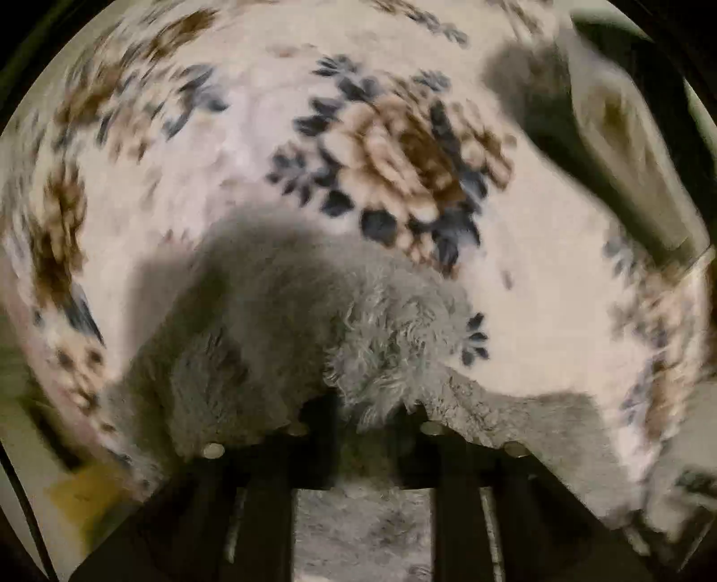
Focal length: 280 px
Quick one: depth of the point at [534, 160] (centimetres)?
19.7
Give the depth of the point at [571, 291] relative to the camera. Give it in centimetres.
18.9
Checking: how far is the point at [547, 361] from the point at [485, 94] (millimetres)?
262
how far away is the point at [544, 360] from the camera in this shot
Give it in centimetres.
18.1
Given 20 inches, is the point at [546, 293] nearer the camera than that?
Yes.
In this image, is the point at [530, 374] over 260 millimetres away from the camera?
No.
